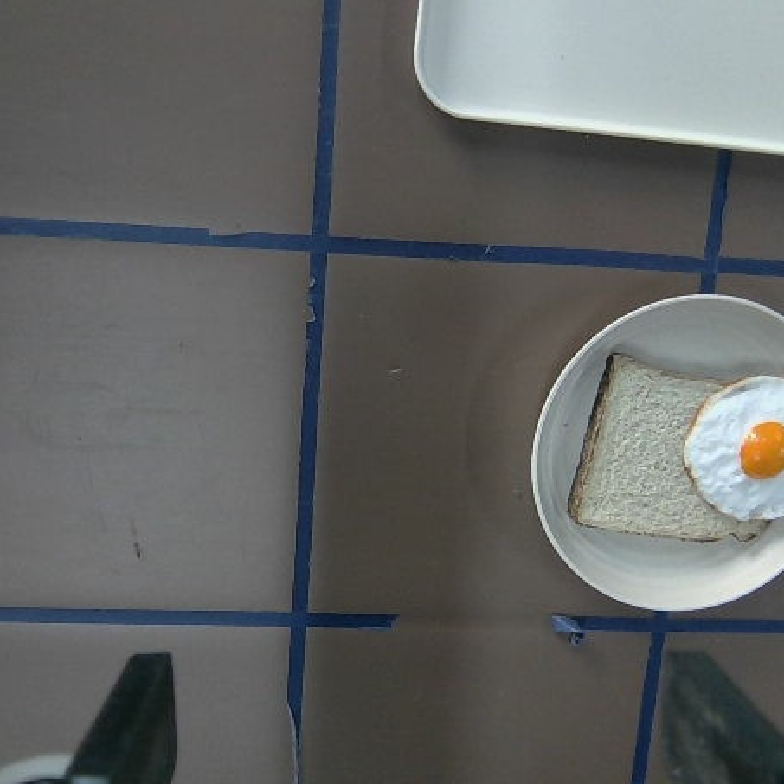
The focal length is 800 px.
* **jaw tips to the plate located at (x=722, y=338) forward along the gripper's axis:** 34.2 centimeters.
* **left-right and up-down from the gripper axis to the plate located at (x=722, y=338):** 21.4 centimeters right; 4.9 centimeters up.
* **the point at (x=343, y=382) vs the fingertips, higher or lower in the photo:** Higher.
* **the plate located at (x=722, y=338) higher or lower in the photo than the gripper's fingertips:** Higher.
